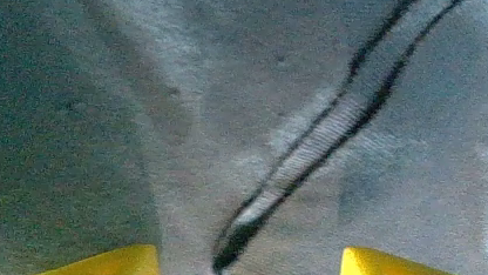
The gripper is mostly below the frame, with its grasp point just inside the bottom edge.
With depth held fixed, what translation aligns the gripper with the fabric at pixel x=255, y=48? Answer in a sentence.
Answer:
Aiming the tool tip at the fabric at pixel x=255, y=48 without moving forward requires 0.1 centimetres right and 4.3 centimetres up.
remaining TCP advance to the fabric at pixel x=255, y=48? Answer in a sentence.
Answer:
Along the gripper's pointing direction, the fabric at pixel x=255, y=48 lies ahead of the fingertips by 1.3 centimetres.
